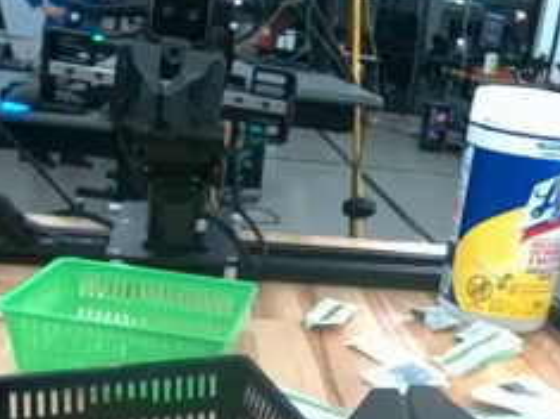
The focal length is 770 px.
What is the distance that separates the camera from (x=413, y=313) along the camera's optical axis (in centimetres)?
71.8

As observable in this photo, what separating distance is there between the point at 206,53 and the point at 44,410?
29.6 centimetres

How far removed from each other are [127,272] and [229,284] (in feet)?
0.256

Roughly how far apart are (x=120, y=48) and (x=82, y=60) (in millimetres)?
45

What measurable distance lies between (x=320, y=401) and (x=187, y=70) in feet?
0.841

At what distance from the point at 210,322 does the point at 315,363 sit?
86mm

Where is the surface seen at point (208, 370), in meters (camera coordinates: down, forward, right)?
(0.095, 0.451, -0.041)

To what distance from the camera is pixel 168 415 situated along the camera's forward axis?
44.2 centimetres

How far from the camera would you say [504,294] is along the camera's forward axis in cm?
68.1

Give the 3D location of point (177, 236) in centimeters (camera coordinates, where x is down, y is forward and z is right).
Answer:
(2.7, 72.9, -9.4)

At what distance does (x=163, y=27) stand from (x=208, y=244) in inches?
9.22

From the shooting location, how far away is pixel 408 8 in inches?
193.26

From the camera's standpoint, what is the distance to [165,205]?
723 mm

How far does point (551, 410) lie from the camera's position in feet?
1.746

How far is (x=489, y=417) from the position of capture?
0.523 meters

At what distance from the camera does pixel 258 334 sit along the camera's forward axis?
631 millimetres

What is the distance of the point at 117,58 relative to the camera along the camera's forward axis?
0.574 metres

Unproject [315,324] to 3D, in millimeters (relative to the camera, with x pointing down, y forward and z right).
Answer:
(101, 662, 32)
